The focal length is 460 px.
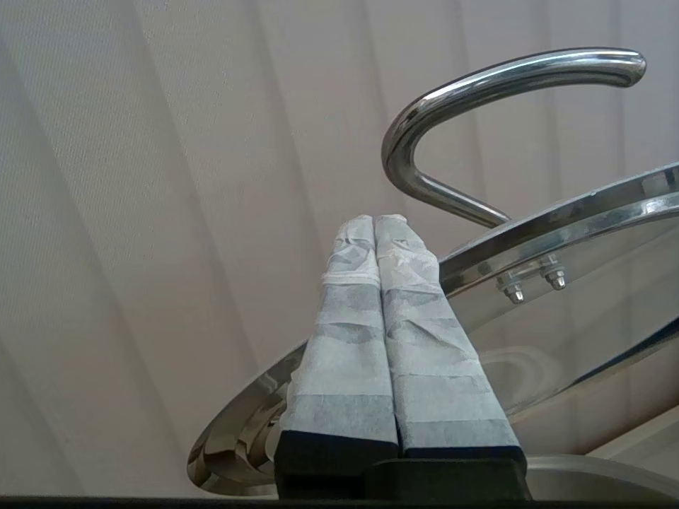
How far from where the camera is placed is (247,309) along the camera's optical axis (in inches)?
12.96

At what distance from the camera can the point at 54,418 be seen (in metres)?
0.310

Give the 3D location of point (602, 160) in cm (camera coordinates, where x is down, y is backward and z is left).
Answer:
(-7.8, -38.5, -21.9)

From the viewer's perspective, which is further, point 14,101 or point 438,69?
point 438,69

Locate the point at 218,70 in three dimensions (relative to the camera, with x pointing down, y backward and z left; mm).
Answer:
(-110, -276, 72)

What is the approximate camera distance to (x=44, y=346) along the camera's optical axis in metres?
0.293

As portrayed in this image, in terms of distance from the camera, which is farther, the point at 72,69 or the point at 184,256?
the point at 184,256

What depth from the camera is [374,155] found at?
323 millimetres

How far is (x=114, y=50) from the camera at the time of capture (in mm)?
258

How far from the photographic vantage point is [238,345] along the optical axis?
0.336m

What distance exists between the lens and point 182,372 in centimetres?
32.8

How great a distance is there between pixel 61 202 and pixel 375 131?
20.2 centimetres

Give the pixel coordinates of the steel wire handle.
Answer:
(505, 73)

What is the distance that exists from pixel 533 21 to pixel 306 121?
0.592ft

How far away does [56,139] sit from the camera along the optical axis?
26.1 cm

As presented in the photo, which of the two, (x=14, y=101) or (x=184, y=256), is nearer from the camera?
(x=14, y=101)

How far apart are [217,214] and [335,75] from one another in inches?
4.64

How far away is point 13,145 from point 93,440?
0.673 feet
